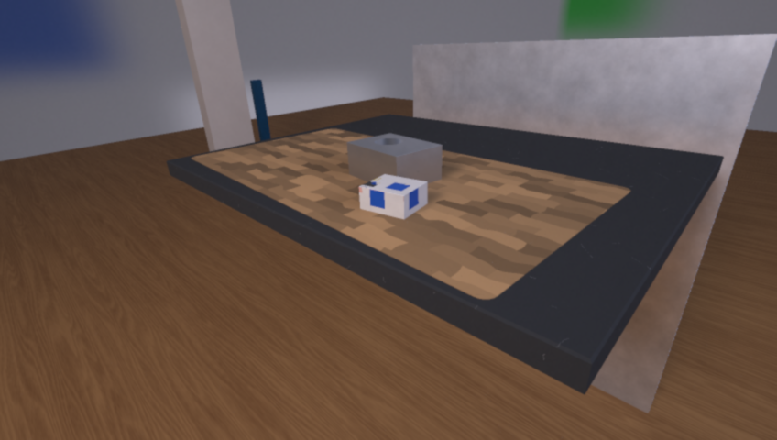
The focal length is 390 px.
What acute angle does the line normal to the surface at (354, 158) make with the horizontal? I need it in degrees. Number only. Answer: 0
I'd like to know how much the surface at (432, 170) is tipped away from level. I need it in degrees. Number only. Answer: 90
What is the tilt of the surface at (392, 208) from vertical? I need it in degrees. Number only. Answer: 0
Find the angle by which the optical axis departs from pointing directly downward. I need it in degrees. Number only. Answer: 66
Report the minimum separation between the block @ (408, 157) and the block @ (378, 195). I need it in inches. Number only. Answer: 0.5
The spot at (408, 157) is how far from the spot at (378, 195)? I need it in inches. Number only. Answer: 3.4
